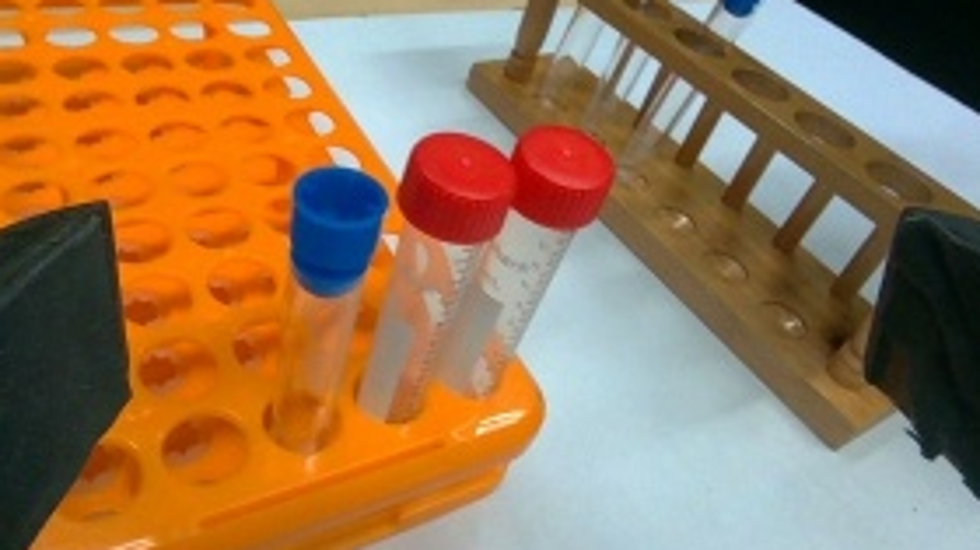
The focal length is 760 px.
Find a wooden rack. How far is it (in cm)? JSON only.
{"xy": [775, 299], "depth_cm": 30.0}
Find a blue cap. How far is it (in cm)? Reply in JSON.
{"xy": [337, 194], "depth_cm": 13.2}
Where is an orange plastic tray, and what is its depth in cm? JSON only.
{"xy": [141, 96], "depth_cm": 25.9}
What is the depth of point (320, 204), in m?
0.132
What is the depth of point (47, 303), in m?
0.072
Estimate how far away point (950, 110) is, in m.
0.527
